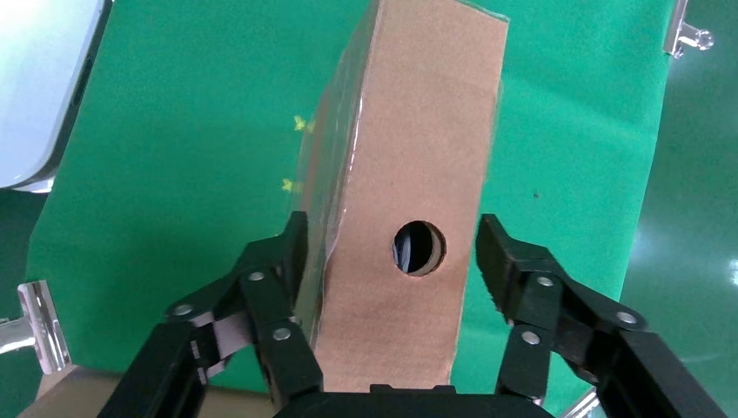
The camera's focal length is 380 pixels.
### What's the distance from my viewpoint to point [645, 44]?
Approximately 0.441 m

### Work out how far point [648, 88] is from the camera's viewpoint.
Approximately 0.441 m

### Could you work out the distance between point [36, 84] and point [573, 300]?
Approximately 0.439 m

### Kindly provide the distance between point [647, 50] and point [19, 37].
Approximately 0.643 m

